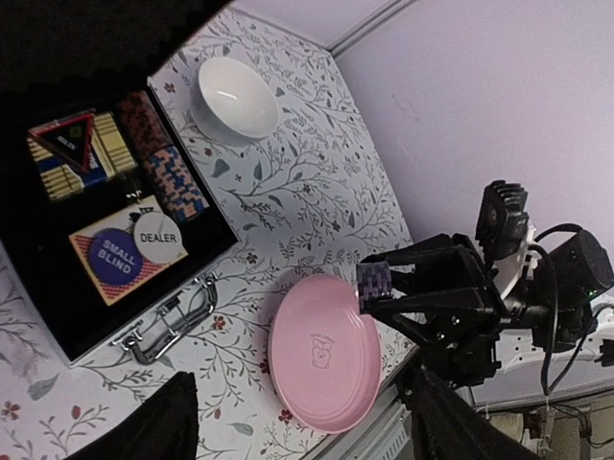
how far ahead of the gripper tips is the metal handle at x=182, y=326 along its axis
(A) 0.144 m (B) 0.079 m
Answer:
A
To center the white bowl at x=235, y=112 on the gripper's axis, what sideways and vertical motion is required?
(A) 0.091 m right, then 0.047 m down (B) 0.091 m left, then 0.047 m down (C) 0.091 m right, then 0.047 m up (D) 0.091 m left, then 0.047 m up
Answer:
D
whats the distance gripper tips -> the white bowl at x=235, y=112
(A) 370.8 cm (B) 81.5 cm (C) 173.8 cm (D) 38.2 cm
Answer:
D
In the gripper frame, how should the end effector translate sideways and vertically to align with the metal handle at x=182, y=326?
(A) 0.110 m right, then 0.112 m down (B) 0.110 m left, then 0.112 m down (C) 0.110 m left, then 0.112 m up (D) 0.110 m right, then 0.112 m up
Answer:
B
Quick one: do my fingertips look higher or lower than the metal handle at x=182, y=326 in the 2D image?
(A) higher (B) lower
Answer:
B
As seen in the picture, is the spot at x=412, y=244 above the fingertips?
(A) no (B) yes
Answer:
B
